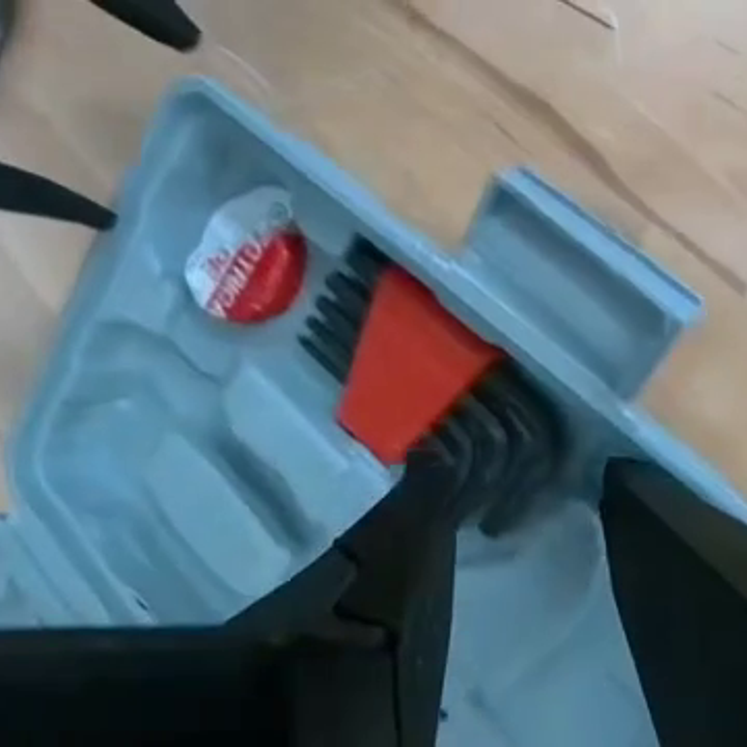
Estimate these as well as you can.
The distance from the fingertips to the hex keys at pixel (x=492, y=445) is 2cm.
